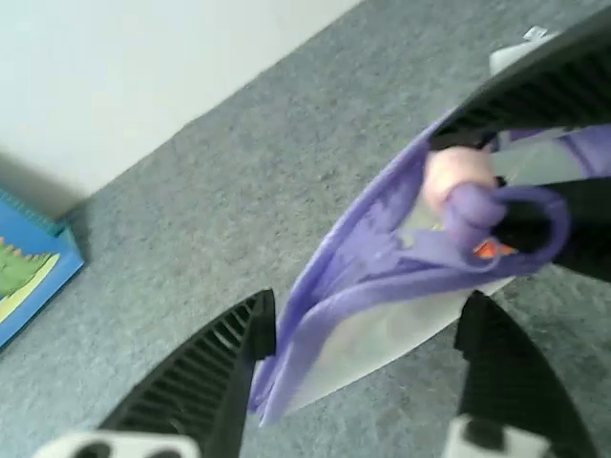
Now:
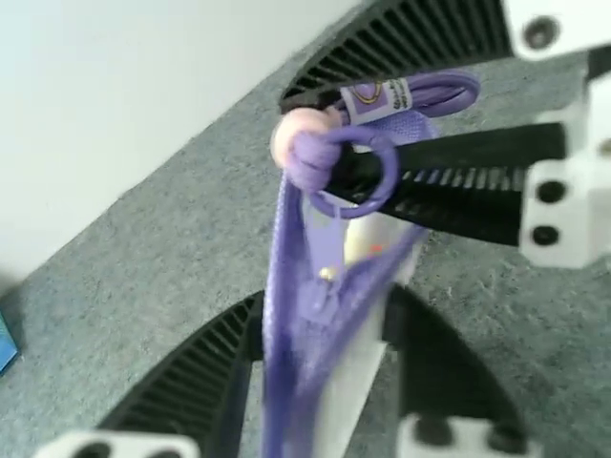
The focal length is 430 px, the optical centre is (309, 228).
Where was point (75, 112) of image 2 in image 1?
[148, 35]
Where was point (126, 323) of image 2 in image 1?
[186, 251]
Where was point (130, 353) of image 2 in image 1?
[187, 280]
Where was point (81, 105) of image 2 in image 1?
[154, 28]
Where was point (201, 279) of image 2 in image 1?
[261, 218]
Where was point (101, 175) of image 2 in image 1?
[167, 102]
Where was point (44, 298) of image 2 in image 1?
[109, 216]
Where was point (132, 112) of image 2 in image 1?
[202, 40]
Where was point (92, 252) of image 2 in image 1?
[155, 178]
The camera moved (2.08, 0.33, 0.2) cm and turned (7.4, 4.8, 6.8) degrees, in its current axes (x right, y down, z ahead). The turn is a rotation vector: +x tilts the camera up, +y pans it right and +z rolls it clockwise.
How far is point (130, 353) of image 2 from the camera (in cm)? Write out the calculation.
Match in image 1: (187, 280)
Lens distortion: small
With the camera's turn undone = (187, 280) rotated by (-7.4, -4.8, -6.8) degrees = (154, 357)
Shift in x = 154 - 130 = 24 px
Pixels from centre = 154 - 309 = -155 px
Depth = (focal length * move right - pixels from centre * move ahead) / shift = (430 * 2.08 - (-155) * 0.2) / 24 = (894.4 - (-31)) / 24 = 925.4 / 24 = 38.6 cm
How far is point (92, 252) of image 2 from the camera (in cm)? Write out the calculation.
Match in image 1: (155, 178)
Lens distortion: small
With the camera's turn undone = (155, 178) rotated by (-7.4, -4.8, -6.8) degrees = (112, 254)
Shift in x = 112 - 92 = 20 px
Pixels from centre = 112 - 309 = -197 px
Depth = (focal length * move right - pixels from centre * move ahead) / shift = (430 * 2.08 - (-197) * 0.2) / 20 = (894.4 - (-39.4)) / 20 = 933.8 / 20 = 46.7 cm
